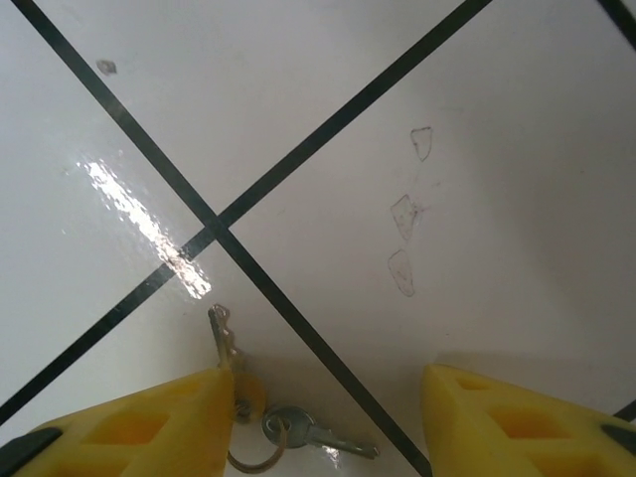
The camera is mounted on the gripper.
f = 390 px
- Taking 5.9 cm as the threshold, is the point at (588, 66) beyond it from the camera?
- yes
- Measure how far the point at (159, 91) and the point at (619, 144) are from each other.
- 10.6 cm
- Please report the distance between the lens and the point at (62, 262).
- 9.6 cm
- Would you say the point at (159, 91) sits under 20 cm away from the camera?
- yes
- Depth to the point at (347, 453), please.
- 9.9 cm
- Checking: how far is the point at (212, 34) from my camera right now?
- 8.9 cm
- I need to know if the point at (619, 144) is closer than 5 cm to the camera.
- no
- What's the depth to the point at (311, 385)?
- 9.8 cm
